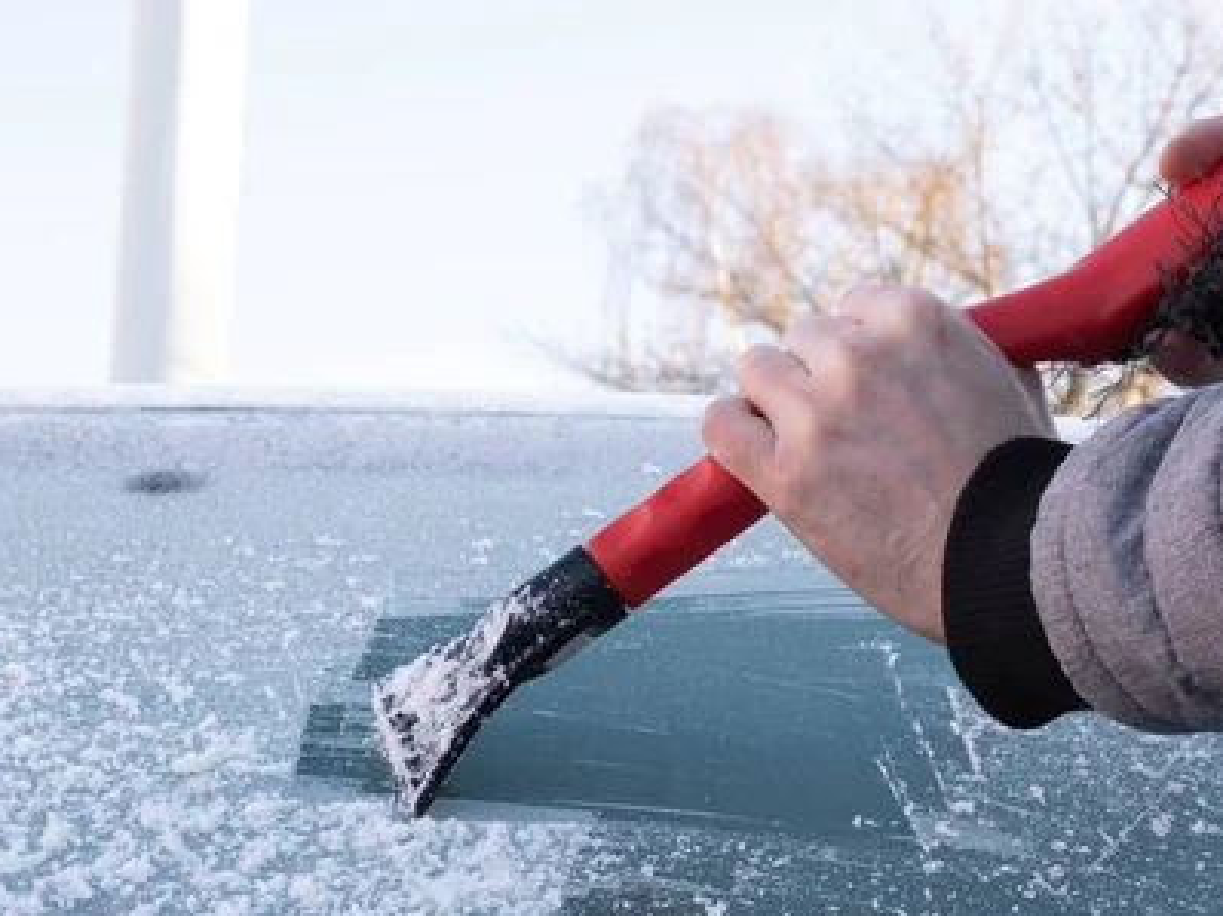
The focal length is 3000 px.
Tell me the distance from the viewpoint to the red scraper handle.
A: 175.1 in
B: 43.6 in
C: 87.4 in
B
Is the gap between the camera and the black knit cuff at [1003, 589] smaller than 91 in?
A: Yes
B: No
A
What distance is pixel [1206, 215] from the camera at?
A: 44.3 in
B: 21.4 in
C: 91.9 in
A
From where this photo was taken, how far away is pixel [844, 485]?
A: 19.8 in
B: 10.0 in
C: 39.5 in
C
What's the distance from my viewpoint to pixel [145, 693]?
A: 44.7 in
B: 74.9 in
A
From where this photo was taken, how far away is pixel [182, 601]?
A: 47.9 in
B: 7.6 in
C: 26.0 in
D: 14.1 in
A
How far is the red scraper handle at [1009, 320] from pixel [844, 485]?
A: 5.5 in
B: 1.1 in
C: 1.9 in
D: 3.3 in
A
